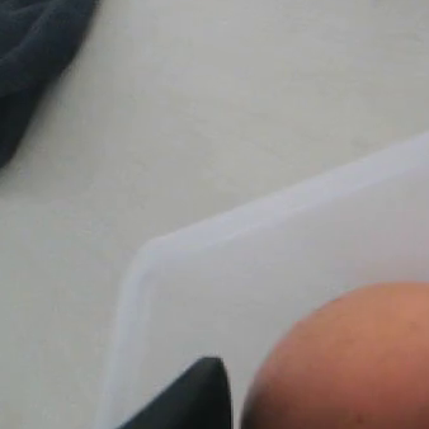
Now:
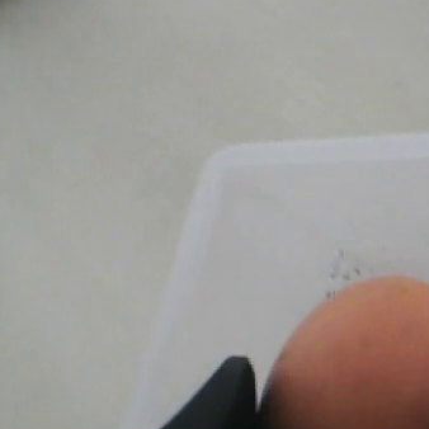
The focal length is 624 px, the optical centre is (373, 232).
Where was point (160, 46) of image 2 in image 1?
[123, 167]
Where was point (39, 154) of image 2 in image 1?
[32, 303]
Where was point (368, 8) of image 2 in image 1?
[296, 69]
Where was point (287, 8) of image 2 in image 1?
[225, 94]
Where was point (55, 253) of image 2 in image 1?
[46, 402]
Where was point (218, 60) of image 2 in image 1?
[172, 164]
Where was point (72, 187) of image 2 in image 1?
[58, 329]
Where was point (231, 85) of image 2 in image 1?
[184, 185]
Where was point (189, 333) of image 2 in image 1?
out of view
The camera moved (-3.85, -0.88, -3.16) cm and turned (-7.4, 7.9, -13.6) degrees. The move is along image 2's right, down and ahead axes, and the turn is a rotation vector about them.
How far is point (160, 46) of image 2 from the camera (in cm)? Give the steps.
In image 1: (123, 167)
Lens distortion: small
Without the rotation = (123, 167) rotated by (7.4, -7.9, 13.6) degrees = (43, 3)
Disparity in x = 43 - 160 = -117 px
Pixels from centre = 43 - 373 = -330 px
Depth = (focal length · move right - pixels from centre · move ahead) / disparity = (624 · (-3.85) - (-330) · (-3.16)) / (-117) = (-2402.4 - 1042.8) / (-117) = -3445.2 / (-117) = 29.4 cm
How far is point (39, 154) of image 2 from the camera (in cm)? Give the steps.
In image 1: (32, 303)
Lens distortion: too large to triangulate
Depth by eye ≈ 30.4 cm
